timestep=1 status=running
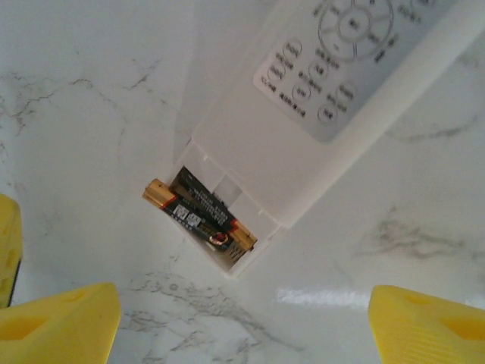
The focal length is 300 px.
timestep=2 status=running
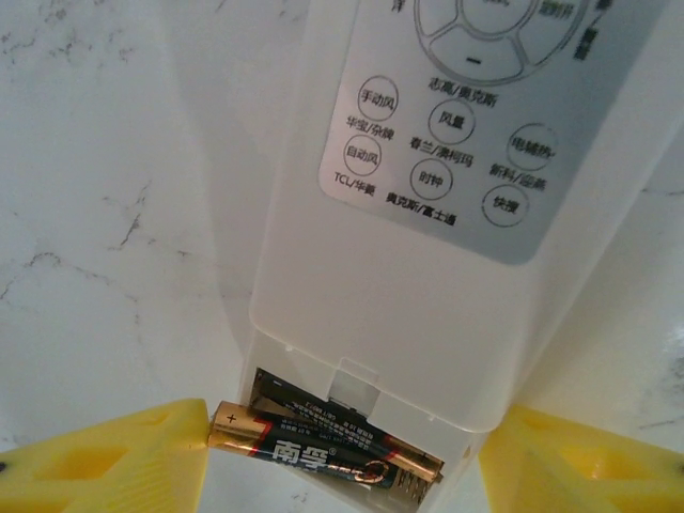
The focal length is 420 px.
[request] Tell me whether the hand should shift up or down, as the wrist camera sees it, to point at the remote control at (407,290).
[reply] Up.
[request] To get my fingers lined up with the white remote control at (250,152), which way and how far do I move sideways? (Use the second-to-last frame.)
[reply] Right 0.2 cm.
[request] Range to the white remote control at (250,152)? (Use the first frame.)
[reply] About 10.9 cm.
